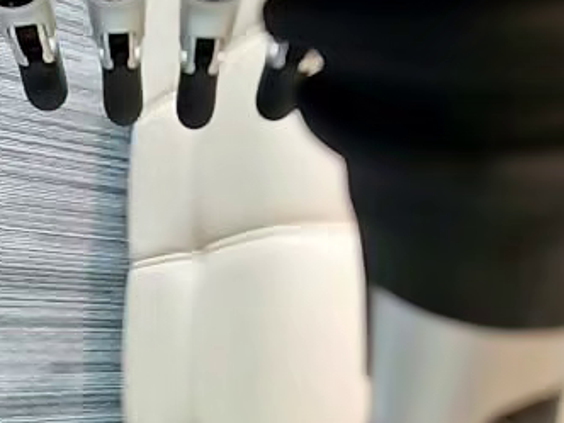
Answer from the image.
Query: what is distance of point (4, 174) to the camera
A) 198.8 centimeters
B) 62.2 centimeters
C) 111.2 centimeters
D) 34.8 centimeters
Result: B
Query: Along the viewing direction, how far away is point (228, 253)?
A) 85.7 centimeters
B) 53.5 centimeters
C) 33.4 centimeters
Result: B
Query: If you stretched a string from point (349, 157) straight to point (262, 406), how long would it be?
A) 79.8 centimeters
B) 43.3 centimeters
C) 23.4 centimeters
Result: B
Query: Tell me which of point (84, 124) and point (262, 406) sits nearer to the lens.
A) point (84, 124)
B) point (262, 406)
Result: B
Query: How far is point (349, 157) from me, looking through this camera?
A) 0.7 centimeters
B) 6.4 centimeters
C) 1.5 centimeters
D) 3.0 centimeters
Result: B
